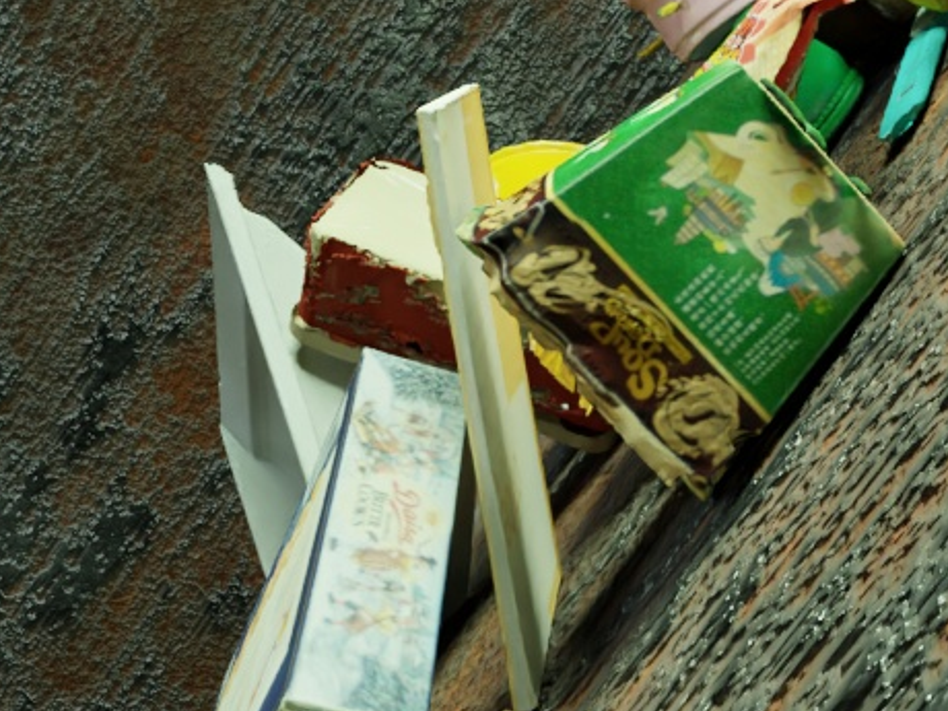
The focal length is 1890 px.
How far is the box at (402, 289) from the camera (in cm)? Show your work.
Edge pixels: (294, 305), (613, 433)
True size ≈ 16.3 cm
Apparent size = √((613 − 294)² + (433 − 305)²) = 344 px
Distance from the camera = focal length × true size / apparent size = 1890 × 16.3 / 344 = 89.6 cm
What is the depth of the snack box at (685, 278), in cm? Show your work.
Edge pixels: (484, 209), (720, 477)
True size ≈ 11.6 cm
Apparent size = √((720 − 484)² + (477 − 209)²) = 357 px
Distance from the camera = focal length × true size / apparent size = 1890 × 11.6 / 357 = 61.4 cm
